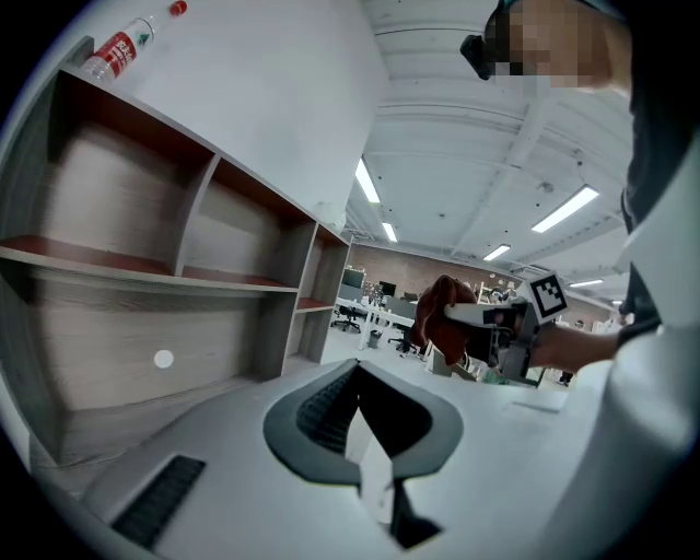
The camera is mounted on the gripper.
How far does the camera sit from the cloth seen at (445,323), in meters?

0.225 meters

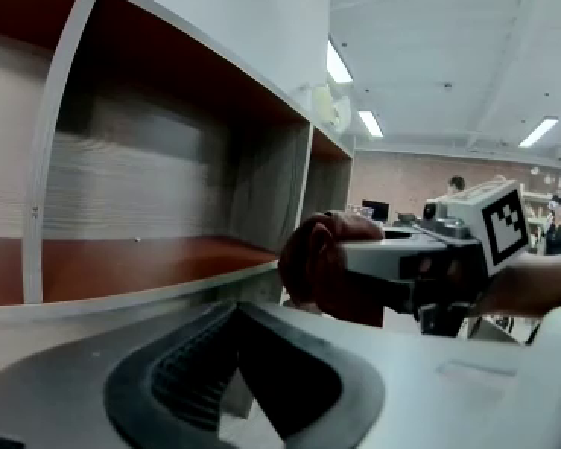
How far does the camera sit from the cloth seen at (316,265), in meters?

0.216 meters

